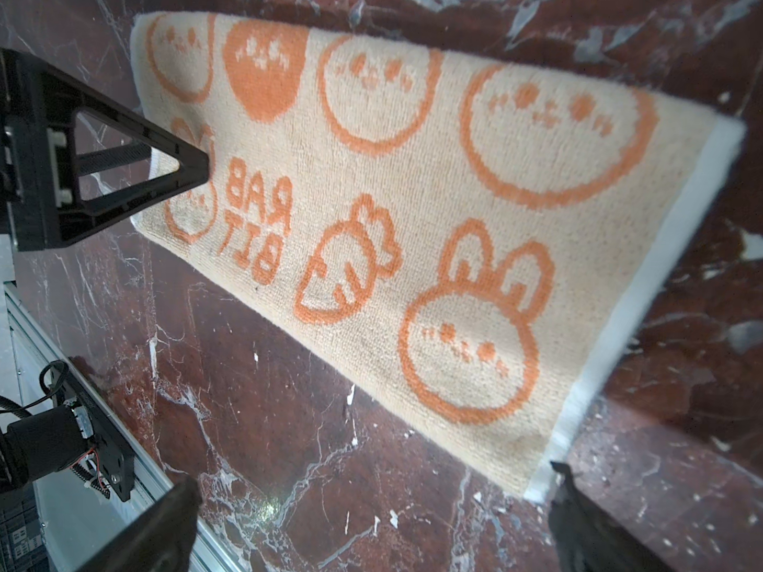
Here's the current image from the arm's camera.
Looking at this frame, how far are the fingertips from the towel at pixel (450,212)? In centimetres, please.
8.7 cm away.
